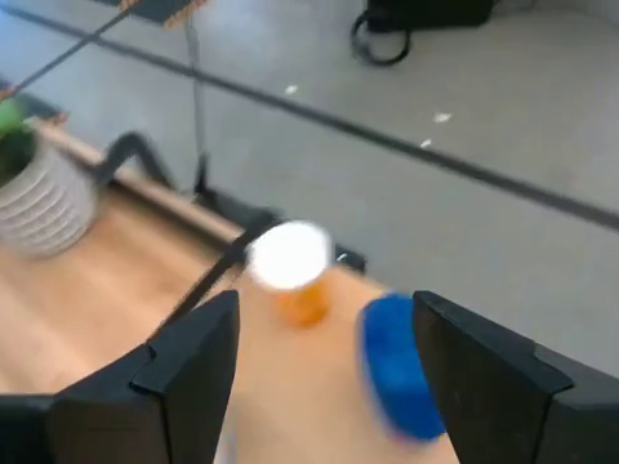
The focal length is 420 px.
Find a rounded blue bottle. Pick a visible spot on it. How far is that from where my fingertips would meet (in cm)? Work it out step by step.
Where the fingertips would meet: pixel (331, 306), depth ~ 10.9 cm
Rounded blue bottle: pixel (397, 361), depth ~ 18.6 cm
Ahead = object depth - fingertip depth = 18.6 - 10.9 = 7.7 cm
Right of the fingertips ~ 3.7 cm
Down from the fingertips ~ 3.8 cm
Total distance = sqrt(ahead**2 + right**2 + down**2) = sqrt(7.7**2 + 3.7**2 + 3.8**2) = 9.3 cm
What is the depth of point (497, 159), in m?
1.64
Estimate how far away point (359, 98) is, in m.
1.97
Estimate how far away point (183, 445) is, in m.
0.07
